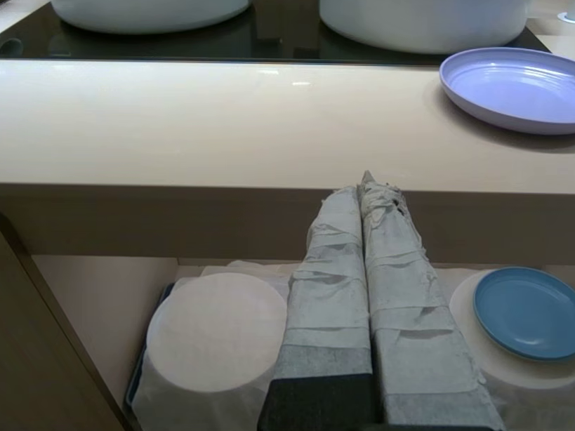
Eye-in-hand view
> What's the depth of the spot at pixel (356, 131) in this frame?
[1] 0.46 metres
[2] 1.10 metres
[3] 0.71 metres
[4] 0.29 metres
[1]
> What is the direct line distance between the spot at pixel (356, 131) and the spot at pixel (413, 42)?
[1] 0.43 metres
[2] 0.21 metres
[2]
> Depth reading at the spot at pixel (507, 327)?
[1] 3.23 metres
[2] 6.79 metres
[3] 1.53 metres
[4] 0.73 metres
[4]
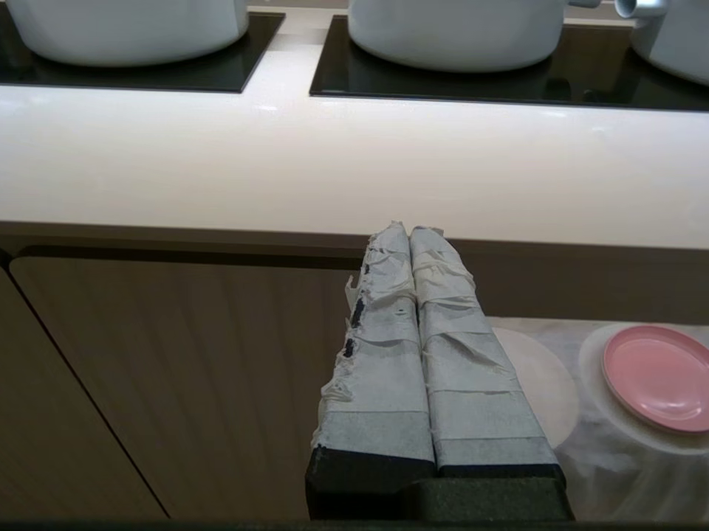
> What's the depth of the spot at pixel (104, 450) in this frame?
[1] 0.65 metres
[2] 0.95 metres
[1]
> What is the direct line distance between the spot at pixel (145, 90) and the spot at pixel (272, 338)?
[1] 0.36 metres
[2] 0.15 metres
[3] 0.23 metres
[1]
> Depth reading at the spot at pixel (168, 418)?
[1] 0.16 metres
[2] 0.31 metres
[3] 0.58 metres
[4] 1.10 metres
[3]
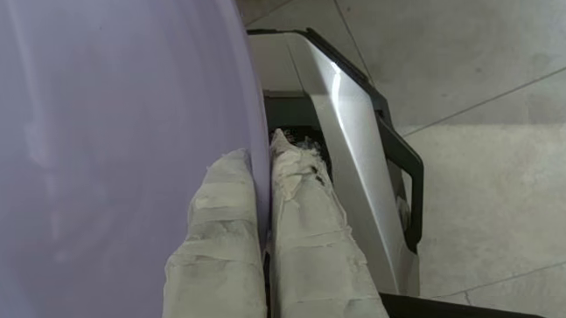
> What's the depth of the spot at pixel (443, 95) in this frame?
[1] 1.06 metres
[2] 2.03 metres
[3] 0.55 metres
[1]
> What is the direct line distance between the spot at pixel (362, 31) and the spot at pixel (443, 95)?
[1] 0.19 metres
[2] 0.12 metres
[1]
> Depth reading at the spot at pixel (506, 96)?
[1] 4.33 metres
[2] 1.66 metres
[3] 1.03 metres
[4] 2.68 metres
[3]
